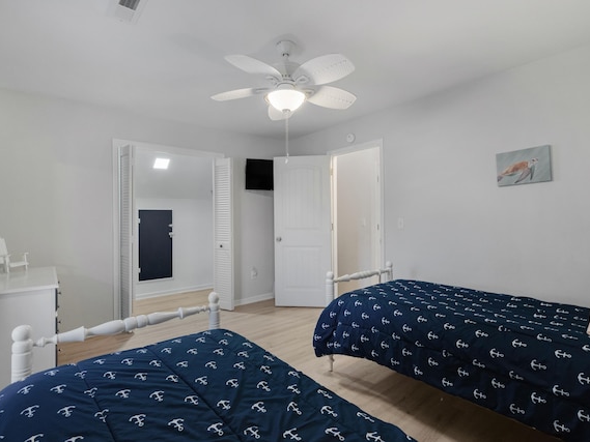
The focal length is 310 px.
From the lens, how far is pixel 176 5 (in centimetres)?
181

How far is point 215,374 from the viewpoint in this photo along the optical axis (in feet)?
4.01

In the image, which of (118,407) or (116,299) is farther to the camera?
(116,299)

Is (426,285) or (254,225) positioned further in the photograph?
(254,225)

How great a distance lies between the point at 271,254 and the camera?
16.1 ft

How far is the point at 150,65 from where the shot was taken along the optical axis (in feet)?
8.19

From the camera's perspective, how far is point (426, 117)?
130 inches

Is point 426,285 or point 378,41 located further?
point 426,285

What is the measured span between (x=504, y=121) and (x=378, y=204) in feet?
4.91

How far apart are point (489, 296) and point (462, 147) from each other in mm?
1445

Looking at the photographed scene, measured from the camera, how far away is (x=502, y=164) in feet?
9.09

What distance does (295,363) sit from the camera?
2.69 m

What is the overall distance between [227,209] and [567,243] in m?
3.59

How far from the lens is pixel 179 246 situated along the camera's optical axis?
5.36m

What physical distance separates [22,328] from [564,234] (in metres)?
3.45

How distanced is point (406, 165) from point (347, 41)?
167 cm

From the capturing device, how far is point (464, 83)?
297 centimetres

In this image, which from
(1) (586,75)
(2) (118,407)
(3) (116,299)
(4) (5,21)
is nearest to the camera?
(2) (118,407)

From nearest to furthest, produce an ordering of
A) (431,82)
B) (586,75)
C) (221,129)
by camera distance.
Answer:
(586,75) < (431,82) < (221,129)

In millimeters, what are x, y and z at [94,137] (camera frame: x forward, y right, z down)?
(3382, -2213, -928)

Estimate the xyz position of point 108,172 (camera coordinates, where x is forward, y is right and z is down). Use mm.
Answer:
(3458, -2109, -550)

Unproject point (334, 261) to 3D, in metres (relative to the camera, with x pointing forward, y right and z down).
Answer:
(4.45, 0.56, 0.58)

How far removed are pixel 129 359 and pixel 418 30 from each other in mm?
2567
